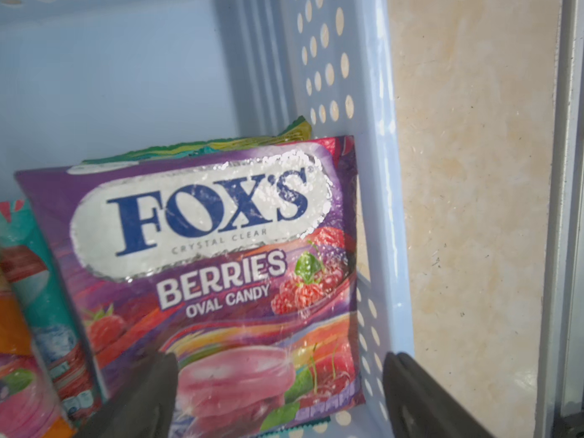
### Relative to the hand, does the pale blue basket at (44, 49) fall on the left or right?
Left

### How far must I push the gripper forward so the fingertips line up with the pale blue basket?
10.5 cm

